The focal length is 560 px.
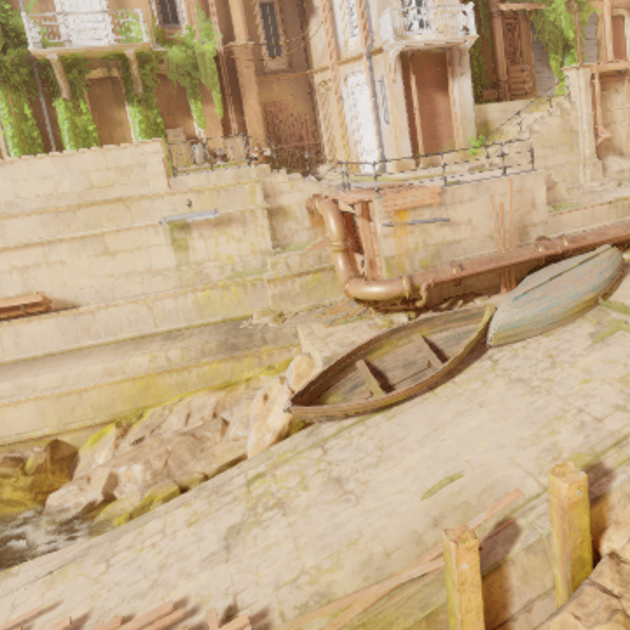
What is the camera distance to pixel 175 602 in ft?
34.7

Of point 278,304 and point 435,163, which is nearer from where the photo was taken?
point 278,304

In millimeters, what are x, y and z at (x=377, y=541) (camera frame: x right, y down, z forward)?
(1128, 3613, 9802)

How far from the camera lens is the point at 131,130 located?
21440 mm

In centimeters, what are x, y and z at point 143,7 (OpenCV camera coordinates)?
(-620, -1133, 2025)

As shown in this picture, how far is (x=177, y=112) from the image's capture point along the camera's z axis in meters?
21.8

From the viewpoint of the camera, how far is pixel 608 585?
7.85 m

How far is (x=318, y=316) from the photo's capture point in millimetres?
16745

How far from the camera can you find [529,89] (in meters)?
23.1

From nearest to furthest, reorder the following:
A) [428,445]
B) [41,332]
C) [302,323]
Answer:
[428,445], [302,323], [41,332]

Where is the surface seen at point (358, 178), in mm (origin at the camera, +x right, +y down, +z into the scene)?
(1709, -5204, 20656)

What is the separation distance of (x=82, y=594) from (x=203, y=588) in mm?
2554

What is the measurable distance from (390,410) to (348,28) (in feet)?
51.6

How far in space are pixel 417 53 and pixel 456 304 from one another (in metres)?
10.3

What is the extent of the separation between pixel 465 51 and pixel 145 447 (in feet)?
53.2

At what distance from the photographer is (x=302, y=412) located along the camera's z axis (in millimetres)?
12907

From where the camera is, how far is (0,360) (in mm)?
17880

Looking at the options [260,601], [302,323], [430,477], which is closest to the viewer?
[260,601]

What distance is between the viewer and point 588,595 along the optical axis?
786 cm

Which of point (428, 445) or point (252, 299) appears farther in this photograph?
point (252, 299)

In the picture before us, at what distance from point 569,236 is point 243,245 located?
9.96 m

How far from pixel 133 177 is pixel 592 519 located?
14607 mm
